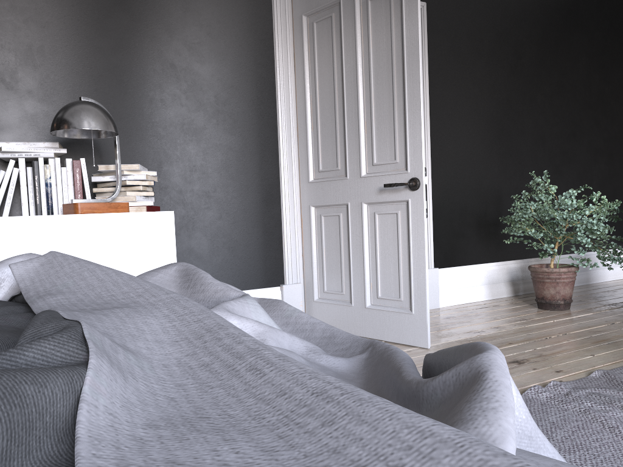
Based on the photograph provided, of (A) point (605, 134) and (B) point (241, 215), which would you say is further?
(A) point (605, 134)

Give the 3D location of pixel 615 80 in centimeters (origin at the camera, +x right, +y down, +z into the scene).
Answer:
(321, -173, 570)

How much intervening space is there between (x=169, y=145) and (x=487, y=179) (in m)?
2.84

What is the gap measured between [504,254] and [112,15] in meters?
3.75

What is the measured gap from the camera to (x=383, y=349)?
0.78m

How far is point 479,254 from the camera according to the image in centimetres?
482

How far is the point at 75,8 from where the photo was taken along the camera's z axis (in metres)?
3.19

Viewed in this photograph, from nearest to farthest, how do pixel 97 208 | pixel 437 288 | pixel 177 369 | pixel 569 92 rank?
pixel 177 369, pixel 97 208, pixel 437 288, pixel 569 92

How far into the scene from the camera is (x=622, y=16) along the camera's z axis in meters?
5.73

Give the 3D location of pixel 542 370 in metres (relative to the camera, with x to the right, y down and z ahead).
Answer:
(1.17, 0.64, 2.73)

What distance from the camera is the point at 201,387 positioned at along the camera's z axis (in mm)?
491

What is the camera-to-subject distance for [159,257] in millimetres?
2818

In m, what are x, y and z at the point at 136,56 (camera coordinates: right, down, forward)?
(-1.09, -1.17, 3.36)

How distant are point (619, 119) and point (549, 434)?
16.2ft

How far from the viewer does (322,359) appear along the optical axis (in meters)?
0.80

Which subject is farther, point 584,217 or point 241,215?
point 584,217

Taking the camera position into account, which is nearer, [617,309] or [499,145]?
[617,309]

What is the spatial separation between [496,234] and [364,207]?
77.0 inches

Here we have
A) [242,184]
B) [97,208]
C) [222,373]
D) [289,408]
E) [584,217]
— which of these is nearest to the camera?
[289,408]

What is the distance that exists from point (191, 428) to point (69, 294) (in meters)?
0.62

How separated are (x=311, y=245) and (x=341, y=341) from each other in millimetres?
2959

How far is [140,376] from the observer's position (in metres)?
0.49

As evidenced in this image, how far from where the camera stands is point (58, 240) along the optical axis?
2585 mm
